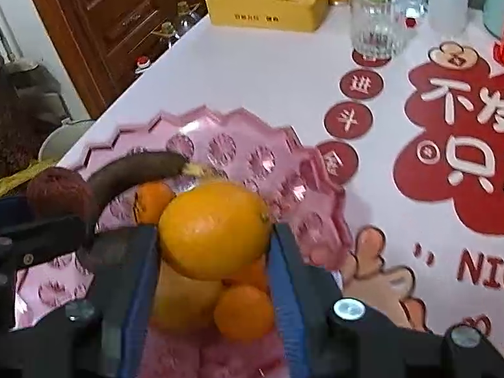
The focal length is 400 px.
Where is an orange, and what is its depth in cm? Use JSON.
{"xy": [216, 229], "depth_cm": 11.0}
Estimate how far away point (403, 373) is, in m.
0.058
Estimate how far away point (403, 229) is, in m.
0.321
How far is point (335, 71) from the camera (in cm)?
50.1
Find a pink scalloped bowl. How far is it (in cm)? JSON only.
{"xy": [198, 367], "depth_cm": 24.5}
